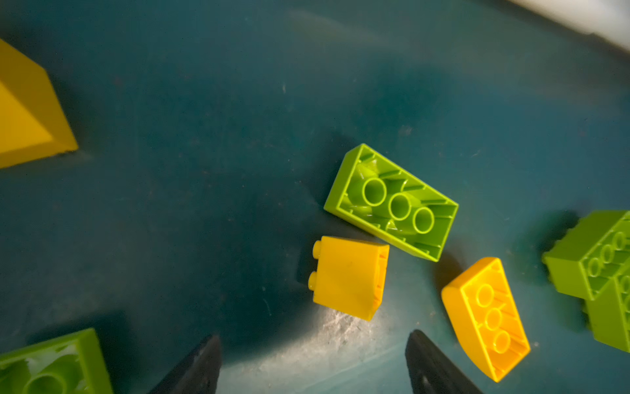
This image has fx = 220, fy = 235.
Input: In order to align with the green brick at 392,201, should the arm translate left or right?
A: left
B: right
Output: B
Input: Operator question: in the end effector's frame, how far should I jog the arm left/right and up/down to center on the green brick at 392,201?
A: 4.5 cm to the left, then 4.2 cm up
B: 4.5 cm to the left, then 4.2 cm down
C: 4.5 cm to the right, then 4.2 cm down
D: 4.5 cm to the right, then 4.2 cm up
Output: D
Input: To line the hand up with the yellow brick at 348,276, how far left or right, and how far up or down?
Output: 1.9 cm to the right, then 1.8 cm up
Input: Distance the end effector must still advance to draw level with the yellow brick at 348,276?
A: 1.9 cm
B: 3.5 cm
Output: A
